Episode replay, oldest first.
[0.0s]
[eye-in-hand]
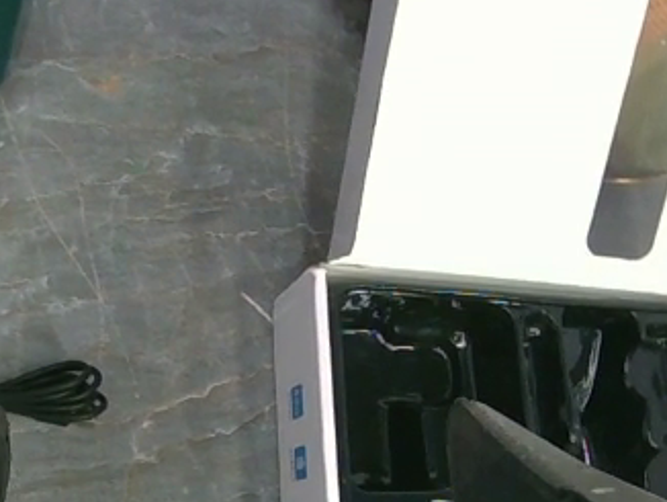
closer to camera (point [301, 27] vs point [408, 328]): point [408, 328]
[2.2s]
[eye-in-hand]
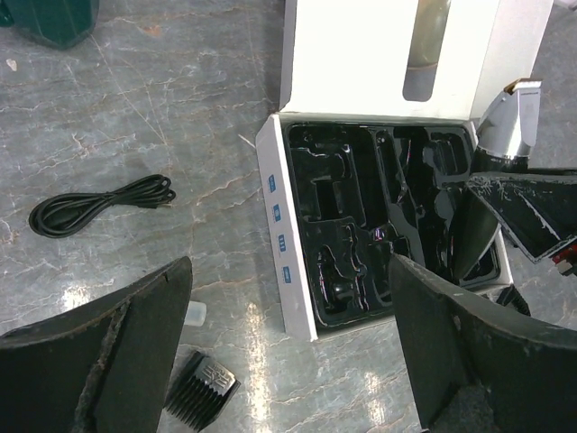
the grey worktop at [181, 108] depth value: 13.8 in
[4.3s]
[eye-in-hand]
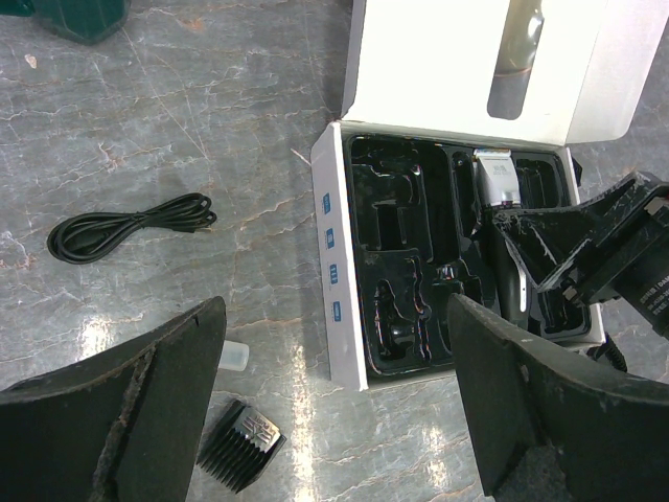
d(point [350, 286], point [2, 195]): 9.7 in
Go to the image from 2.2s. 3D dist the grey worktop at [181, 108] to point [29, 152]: 5.3 in
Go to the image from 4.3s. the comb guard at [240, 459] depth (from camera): 11.7 in
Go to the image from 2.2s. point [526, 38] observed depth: 14.6 in
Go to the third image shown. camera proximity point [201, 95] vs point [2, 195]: point [2, 195]
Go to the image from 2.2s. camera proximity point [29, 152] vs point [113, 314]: point [113, 314]
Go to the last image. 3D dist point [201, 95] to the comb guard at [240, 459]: 11.4 in
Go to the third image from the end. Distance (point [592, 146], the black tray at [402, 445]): 6.9 in
